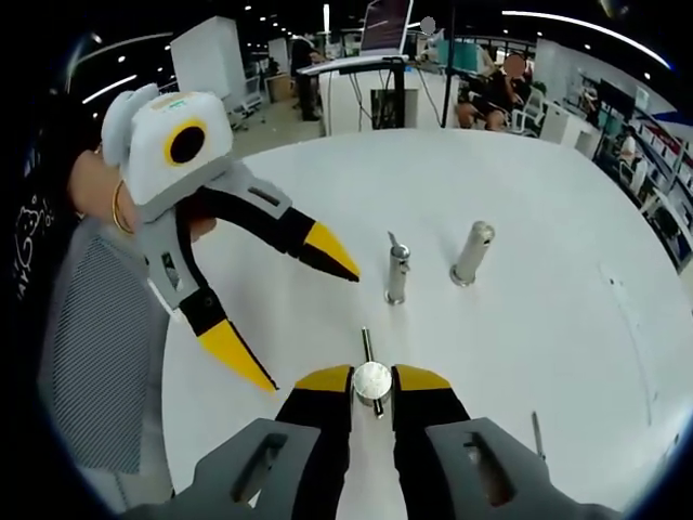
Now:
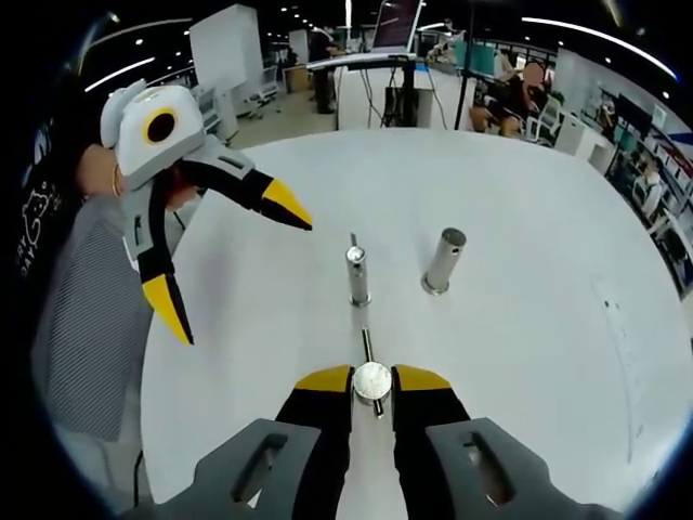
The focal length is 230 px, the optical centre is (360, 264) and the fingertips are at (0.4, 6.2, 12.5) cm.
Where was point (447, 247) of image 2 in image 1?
[478, 239]
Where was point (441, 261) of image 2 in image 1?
[470, 253]
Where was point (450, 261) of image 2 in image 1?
[480, 253]
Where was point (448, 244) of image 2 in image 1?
[479, 236]
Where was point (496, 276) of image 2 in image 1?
[515, 265]
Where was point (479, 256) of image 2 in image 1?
[497, 247]
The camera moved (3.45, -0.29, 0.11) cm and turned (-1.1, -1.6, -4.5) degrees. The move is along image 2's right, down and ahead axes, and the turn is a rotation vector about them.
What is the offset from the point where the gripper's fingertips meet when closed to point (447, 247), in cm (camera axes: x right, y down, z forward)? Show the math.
Same point in image 1: (478, 239)
Lens distortion: too large to triangulate
Depth ≈ 15.6 cm
Right of the camera ≈ 6.2 cm
Down from the camera ≈ -1.2 cm
From the fingertips = (right, down, depth) - fingertips = (6.2, -1.2, 15.6) - (0.4, 6.2, 12.5) = (5.8, -7.4, 3.1) cm
Between the fingers? no
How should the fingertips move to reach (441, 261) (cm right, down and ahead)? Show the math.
Same point in image 1: (470, 253)
Lens distortion: too large to triangulate
Depth ≈ 17.0 cm
Right of the camera ≈ 6.2 cm
Down from the camera ≈ -0.2 cm
From the fingertips = (right, down, depth) - fingertips = (6.2, -0.2, 17.0) - (0.4, 6.2, 12.5) = (5.8, -6.4, 4.5) cm
Between the fingers? no
